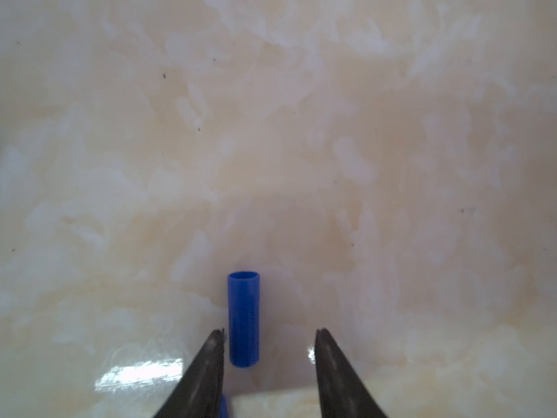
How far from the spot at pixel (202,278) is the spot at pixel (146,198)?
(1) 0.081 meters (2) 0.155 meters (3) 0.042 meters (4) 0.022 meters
3
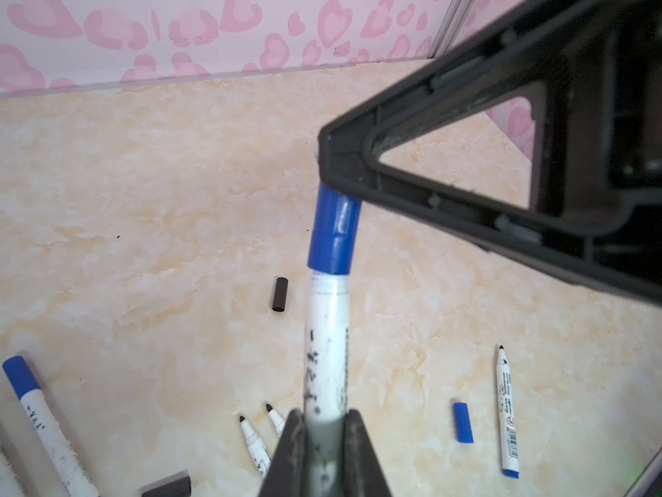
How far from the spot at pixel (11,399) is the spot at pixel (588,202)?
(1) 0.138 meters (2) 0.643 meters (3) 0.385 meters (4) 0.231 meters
3
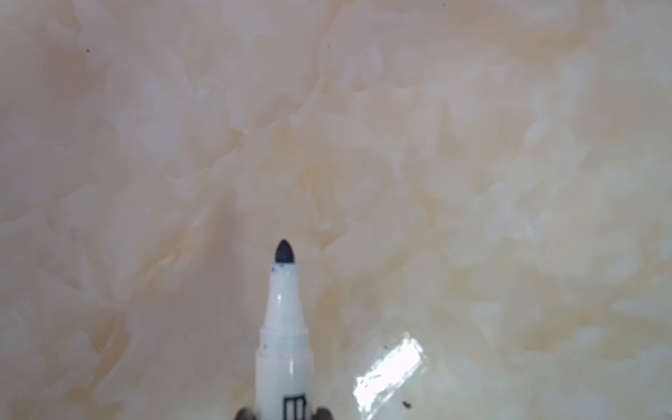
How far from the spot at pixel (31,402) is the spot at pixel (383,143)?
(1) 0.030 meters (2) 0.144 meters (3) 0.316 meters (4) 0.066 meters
2
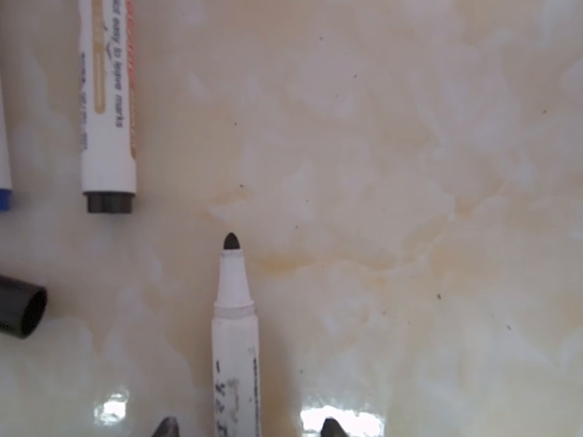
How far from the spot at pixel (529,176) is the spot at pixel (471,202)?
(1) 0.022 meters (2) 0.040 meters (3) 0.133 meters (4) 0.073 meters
1
